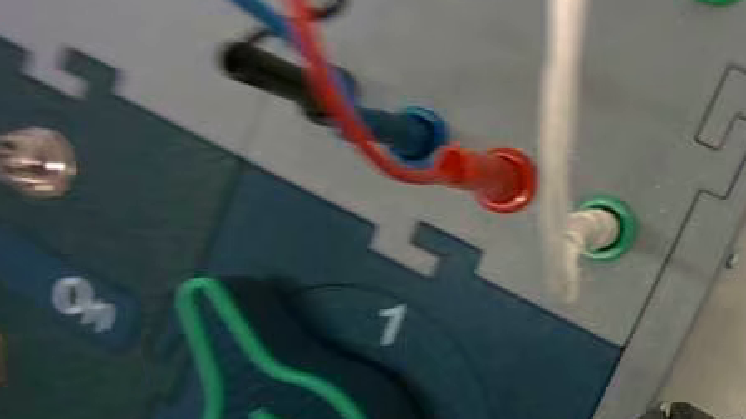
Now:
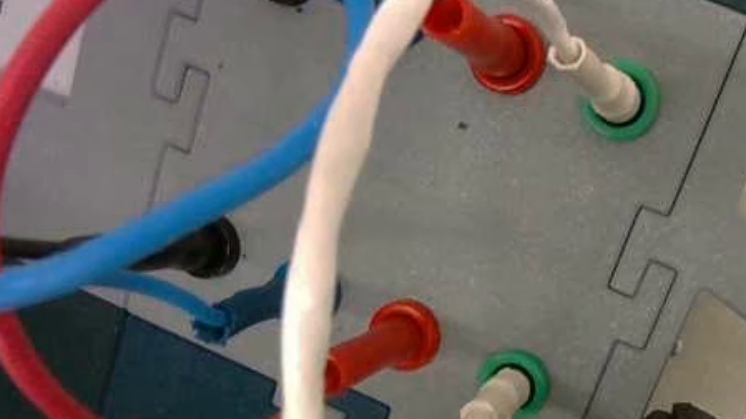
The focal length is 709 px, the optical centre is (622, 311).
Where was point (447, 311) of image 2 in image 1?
[546, 160]
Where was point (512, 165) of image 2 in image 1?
[616, 26]
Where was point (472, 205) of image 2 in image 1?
[577, 61]
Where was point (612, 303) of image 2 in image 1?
[698, 155]
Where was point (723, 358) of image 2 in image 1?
out of view
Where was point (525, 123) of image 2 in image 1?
out of view
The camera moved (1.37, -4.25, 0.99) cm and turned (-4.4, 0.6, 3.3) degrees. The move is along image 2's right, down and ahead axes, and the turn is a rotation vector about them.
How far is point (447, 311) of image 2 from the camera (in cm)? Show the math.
In image 1: (546, 160)
Lens distortion: small
Without the rotation = (546, 160) rotated by (4.4, -0.6, -3.3) degrees = (527, 107)
Disparity in y = 107 - 311 = -204 px
Pixels from centre = 107 - 311 = -204 px
Depth = (focal length * move down - pixels from centre * move ahead) / disparity = (709 * (-4.25) - (-204) * 0.99) / (-204) = (-3013.25 - (-201.96)) / (-204) = -2811.29 / (-204) = 13.8 cm
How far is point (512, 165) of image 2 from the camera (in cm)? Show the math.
In image 1: (616, 26)
Lens distortion: small
Without the rotation = (616, 26) rotated by (4.4, -0.6, -3.3) degrees = (590, -38)
Disparity in y = -38 - 165 = -203 px
Pixels from centre = -38 - 311 = -349 px
Depth = (focal length * move down - pixels from centre * move ahead) / disparity = (709 * (-4.25) - (-349) * 0.99) / (-203) = (-3013.25 - (-345.51)) / (-203) = -2667.74 / (-203) = 13.1 cm
